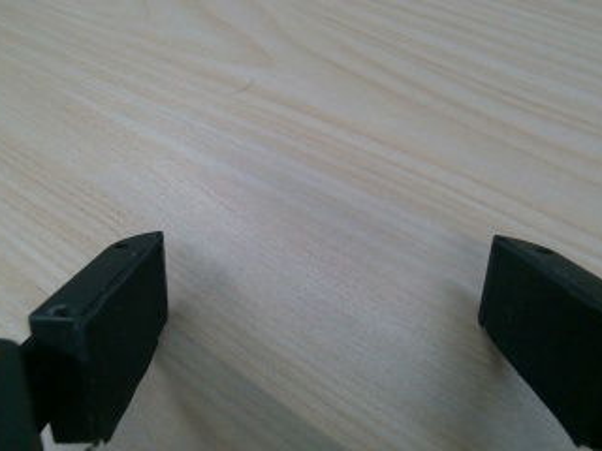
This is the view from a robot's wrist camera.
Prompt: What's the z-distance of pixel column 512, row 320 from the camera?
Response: Estimated at 8.3 centimeters.

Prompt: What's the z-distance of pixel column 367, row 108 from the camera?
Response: Estimated at 13.9 centimeters.

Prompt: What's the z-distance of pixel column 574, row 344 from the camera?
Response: Estimated at 6.9 centimeters.

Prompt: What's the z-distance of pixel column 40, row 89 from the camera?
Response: Estimated at 13.8 centimeters.

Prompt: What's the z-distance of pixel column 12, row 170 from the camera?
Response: Estimated at 12.2 centimeters.

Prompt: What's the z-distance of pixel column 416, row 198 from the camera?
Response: Estimated at 12.2 centimeters.

